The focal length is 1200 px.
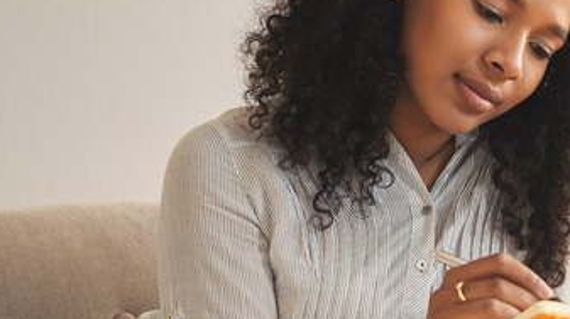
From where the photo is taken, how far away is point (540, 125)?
1.54 meters

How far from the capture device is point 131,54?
222 cm

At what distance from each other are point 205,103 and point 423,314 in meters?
0.98

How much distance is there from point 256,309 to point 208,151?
20 cm

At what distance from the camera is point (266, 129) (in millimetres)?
1425

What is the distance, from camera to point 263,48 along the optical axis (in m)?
1.52

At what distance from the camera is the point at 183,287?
51.8 inches

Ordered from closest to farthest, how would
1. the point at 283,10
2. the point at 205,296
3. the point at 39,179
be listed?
the point at 205,296 → the point at 283,10 → the point at 39,179

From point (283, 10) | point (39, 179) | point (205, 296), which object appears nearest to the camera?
point (205, 296)

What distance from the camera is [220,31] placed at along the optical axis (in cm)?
229

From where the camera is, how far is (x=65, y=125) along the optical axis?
2.19 metres

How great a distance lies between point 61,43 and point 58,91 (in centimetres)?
9

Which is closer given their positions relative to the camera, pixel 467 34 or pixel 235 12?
pixel 467 34

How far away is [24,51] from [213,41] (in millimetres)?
360

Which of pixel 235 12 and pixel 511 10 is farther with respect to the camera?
pixel 235 12

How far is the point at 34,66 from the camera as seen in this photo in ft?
7.10

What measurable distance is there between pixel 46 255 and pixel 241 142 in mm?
376

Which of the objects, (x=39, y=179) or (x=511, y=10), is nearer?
(x=511, y=10)

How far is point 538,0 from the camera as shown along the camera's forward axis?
4.43 ft

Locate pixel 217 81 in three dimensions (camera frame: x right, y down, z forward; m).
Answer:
(-0.13, -0.15, 2.30)

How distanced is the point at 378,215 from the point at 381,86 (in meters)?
0.15

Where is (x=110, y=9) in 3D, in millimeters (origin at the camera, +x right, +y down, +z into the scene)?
(-319, -276, 2202)

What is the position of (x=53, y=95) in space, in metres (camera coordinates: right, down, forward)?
(-0.42, -0.12, 2.18)
